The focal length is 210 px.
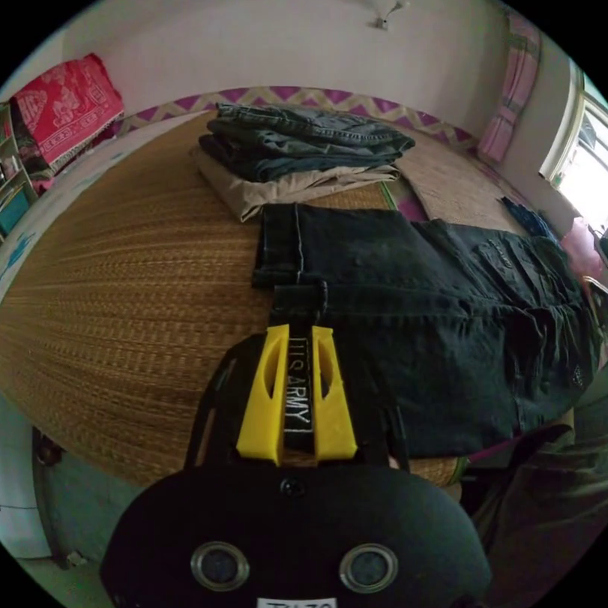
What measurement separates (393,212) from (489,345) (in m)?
0.282

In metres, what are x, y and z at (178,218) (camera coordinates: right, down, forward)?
(-0.226, -0.159, 0.331)

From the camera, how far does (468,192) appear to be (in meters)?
0.625

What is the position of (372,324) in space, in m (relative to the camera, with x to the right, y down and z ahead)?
(0.078, 0.022, 0.232)

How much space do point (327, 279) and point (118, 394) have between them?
0.279 metres

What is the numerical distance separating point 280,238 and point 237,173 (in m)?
0.173

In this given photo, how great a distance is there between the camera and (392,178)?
0.474 metres

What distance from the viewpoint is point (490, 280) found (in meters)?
0.322

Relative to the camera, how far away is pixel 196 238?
0.986 ft

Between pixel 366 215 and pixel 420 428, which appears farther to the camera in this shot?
pixel 366 215

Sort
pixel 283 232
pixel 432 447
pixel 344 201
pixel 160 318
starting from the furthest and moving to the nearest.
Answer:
pixel 344 201, pixel 283 232, pixel 160 318, pixel 432 447

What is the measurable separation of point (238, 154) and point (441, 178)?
2.407ft

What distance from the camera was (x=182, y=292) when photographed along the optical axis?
0.245 meters

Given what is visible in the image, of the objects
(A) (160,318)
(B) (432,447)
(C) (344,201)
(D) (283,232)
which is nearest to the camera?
(B) (432,447)

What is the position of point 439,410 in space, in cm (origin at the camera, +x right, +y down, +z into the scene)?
(15.1, 11.3, 18.6)

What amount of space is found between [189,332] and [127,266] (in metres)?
0.188

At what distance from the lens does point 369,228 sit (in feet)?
1.065

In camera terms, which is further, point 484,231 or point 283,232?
point 484,231

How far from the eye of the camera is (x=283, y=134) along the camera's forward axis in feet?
1.026

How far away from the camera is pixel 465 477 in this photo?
15.1 centimetres

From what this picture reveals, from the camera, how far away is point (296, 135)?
0.321 meters

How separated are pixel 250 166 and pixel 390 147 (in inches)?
13.00
